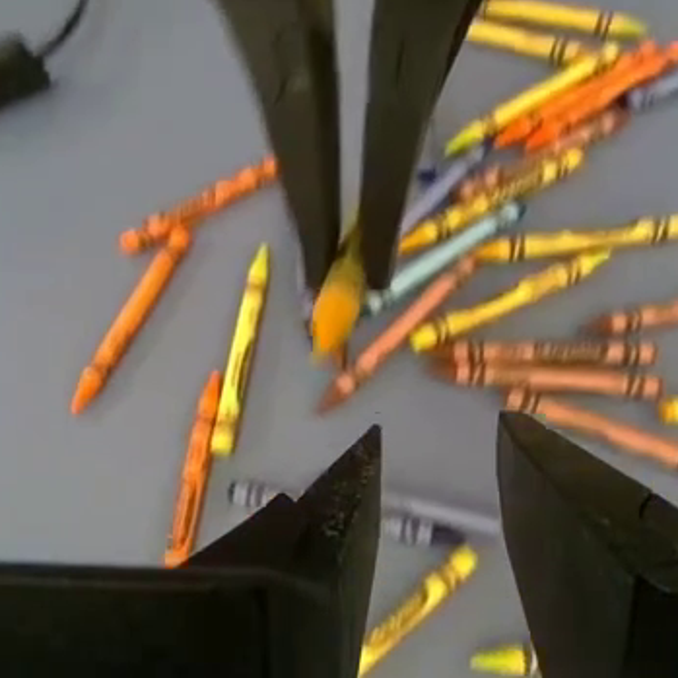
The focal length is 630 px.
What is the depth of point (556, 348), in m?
0.250
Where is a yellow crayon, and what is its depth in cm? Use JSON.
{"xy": [239, 358], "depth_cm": 26.1}
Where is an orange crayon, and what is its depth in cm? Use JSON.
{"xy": [140, 300], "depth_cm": 27.6}
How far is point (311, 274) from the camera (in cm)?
13.4
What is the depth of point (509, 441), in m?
0.095
